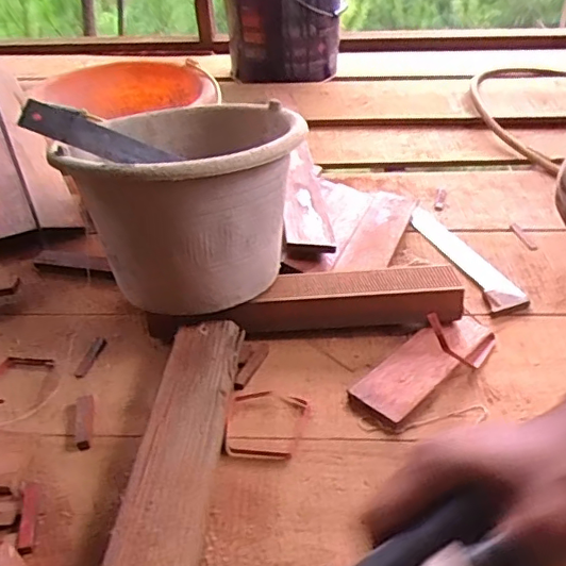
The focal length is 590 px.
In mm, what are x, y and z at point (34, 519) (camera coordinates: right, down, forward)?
(-226, 216, 538)

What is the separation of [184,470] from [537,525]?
36.0cm

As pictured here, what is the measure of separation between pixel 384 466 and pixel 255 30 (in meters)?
1.099

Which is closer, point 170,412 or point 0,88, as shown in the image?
point 170,412

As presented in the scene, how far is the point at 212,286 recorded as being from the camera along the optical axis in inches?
25.80

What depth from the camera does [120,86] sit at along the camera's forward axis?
0.994 metres

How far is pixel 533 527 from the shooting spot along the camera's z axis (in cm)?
23.1

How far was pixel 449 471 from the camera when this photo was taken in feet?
0.836

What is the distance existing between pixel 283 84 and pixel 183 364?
896mm

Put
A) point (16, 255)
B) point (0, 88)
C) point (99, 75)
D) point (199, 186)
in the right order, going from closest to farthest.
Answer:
point (199, 186)
point (16, 255)
point (99, 75)
point (0, 88)

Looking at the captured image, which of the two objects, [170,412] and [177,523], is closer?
[177,523]

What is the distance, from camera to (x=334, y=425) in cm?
61.5

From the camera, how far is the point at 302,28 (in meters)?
1.367

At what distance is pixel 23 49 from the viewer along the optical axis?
5.606 feet

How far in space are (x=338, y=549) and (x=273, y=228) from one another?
0.336 metres

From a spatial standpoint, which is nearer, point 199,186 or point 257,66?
point 199,186

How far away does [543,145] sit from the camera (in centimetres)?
112.5

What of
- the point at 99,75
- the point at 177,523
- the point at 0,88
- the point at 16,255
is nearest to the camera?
the point at 177,523

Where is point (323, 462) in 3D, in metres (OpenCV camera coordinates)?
(0.040, 0.176, 0.580)

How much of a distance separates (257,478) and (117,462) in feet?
0.472

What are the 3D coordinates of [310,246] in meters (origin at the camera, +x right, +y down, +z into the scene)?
(0.036, -0.048, 0.776)

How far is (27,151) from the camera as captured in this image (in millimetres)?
1062

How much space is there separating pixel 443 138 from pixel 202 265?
724mm
